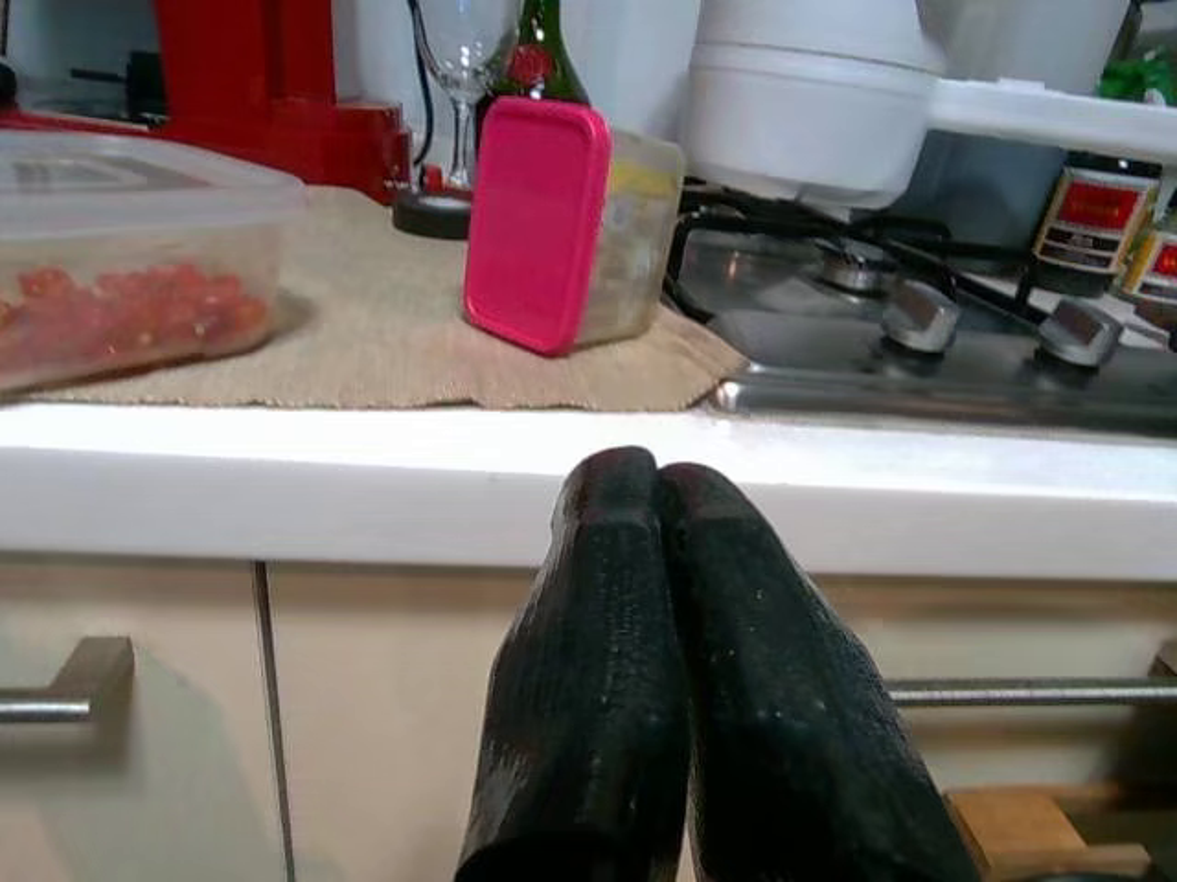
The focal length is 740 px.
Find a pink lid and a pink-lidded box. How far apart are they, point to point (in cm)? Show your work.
Pink lid: at (545, 155), depth ≈ 28.2 cm
Pink-lidded box: at (578, 197), depth ≈ 27.6 cm
Gap across the image ≈ 2.2 cm
Depth gap = 28.2 - 27.6 = 0.6 cm
Total distance = √(gap across the image² + depth gap²) = √(2.2² + 0.6²) = 2.3 cm
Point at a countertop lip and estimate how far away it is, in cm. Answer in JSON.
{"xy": [879, 497], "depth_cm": 24.2}
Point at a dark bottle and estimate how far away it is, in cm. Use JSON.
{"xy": [537, 65], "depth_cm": 59.0}
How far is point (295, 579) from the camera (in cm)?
24.4
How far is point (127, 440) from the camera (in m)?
0.210
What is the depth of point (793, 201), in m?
0.552
